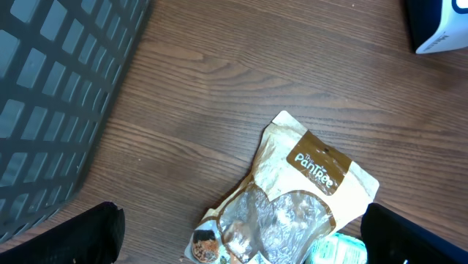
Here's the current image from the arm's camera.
shift to point the fingers at the white barcode scanner at 437,17 (cm): 25 right; 7 up
the snack pouch at 306,190 depth along approach from the fingertips (cm): 16
the snack pouch at 306,190 left-right offset from the jaws (cm): 9 right
TCP to the white barcode scanner at 437,17 along tool axis (cm): 26
